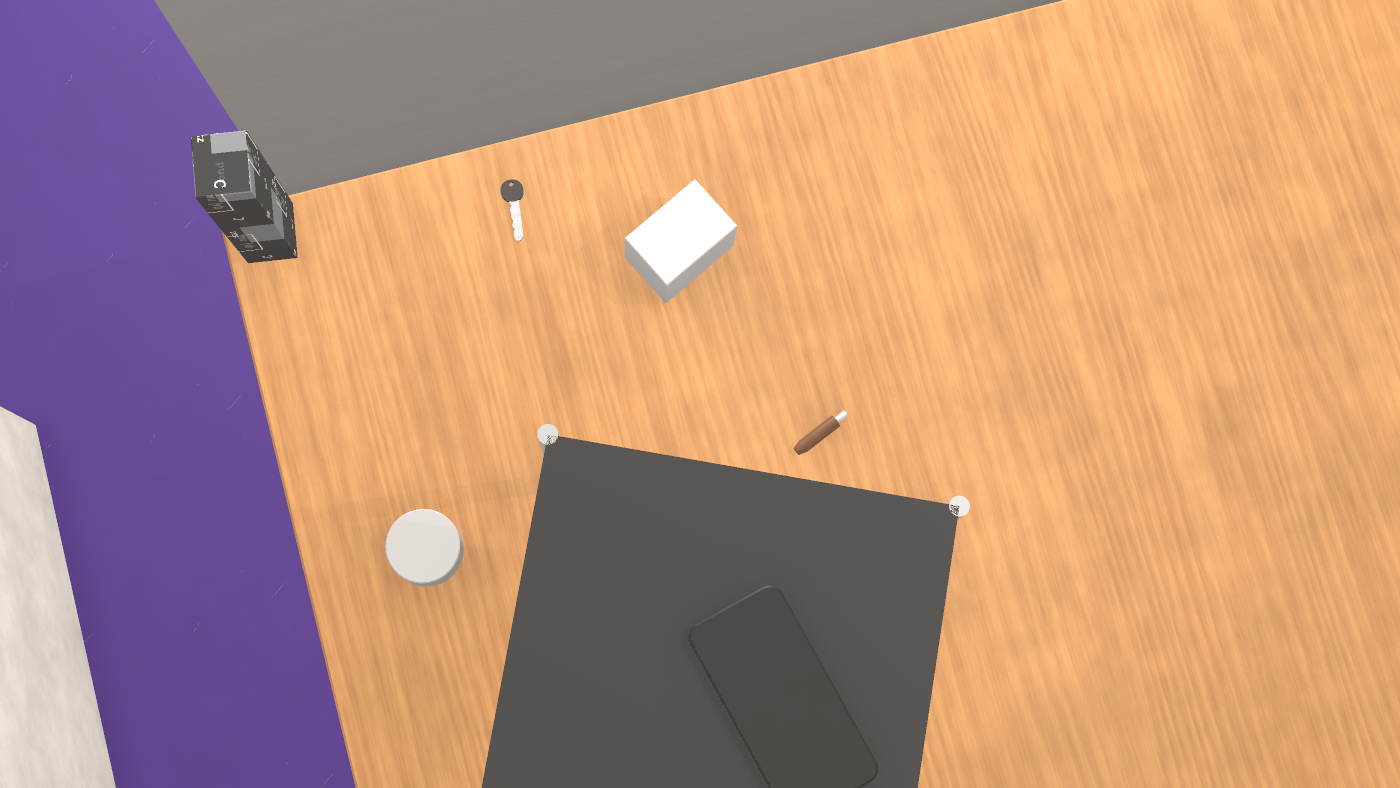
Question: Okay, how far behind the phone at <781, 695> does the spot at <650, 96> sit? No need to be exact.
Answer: Approximately 3 feet

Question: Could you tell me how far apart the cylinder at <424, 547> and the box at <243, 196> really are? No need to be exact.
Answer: Approximately 1 foot

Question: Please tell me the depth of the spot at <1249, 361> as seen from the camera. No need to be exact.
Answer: Approximately 5 feet

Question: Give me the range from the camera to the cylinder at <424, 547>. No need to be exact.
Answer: Approximately 5 feet

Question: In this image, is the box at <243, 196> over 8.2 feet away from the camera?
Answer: No

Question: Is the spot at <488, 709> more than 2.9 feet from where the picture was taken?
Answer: Yes

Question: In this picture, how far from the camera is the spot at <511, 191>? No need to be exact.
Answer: Approximately 5 feet

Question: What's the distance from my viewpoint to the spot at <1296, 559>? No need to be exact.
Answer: Approximately 5 feet

